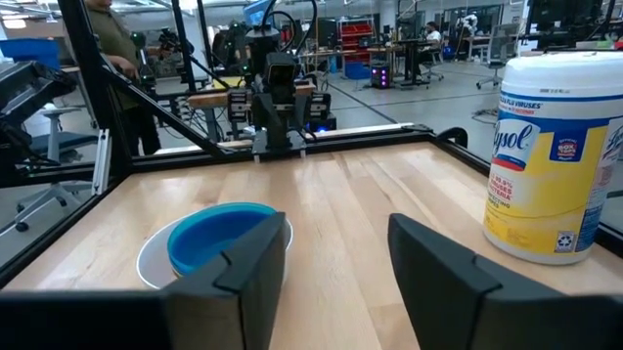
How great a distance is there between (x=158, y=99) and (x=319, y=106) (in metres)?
1.69

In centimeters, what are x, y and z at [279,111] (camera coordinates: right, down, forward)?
(-5.6, -10.9, 55.0)

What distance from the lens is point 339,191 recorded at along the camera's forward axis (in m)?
0.56

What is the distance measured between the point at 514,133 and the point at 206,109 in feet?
6.11

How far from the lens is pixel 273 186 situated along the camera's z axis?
1.982ft

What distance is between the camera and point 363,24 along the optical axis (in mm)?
5974

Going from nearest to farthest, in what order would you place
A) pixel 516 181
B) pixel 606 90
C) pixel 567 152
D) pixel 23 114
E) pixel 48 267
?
1. pixel 606 90
2. pixel 567 152
3. pixel 516 181
4. pixel 48 267
5. pixel 23 114

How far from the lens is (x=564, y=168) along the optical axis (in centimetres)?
30.1

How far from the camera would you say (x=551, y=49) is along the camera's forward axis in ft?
11.41

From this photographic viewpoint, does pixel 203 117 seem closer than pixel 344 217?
No

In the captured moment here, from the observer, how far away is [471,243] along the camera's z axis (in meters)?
0.39

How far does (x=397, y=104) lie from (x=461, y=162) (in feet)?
16.12

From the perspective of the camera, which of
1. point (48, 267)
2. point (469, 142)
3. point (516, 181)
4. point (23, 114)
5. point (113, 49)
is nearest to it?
point (516, 181)

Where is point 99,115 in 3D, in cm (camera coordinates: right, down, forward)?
(-45.2, -12.6, 66.9)

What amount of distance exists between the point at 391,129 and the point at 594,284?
0.57m

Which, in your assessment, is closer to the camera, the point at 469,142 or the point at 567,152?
the point at 567,152

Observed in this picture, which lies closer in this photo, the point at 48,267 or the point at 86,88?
the point at 48,267

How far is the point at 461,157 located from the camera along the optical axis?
2.129 ft

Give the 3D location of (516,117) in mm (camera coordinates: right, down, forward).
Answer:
(205, -57, 316)

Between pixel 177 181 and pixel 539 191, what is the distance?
24.34 inches

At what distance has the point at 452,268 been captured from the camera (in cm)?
6.8

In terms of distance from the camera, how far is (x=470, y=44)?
18.559 feet

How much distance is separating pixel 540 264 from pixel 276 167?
0.49 meters
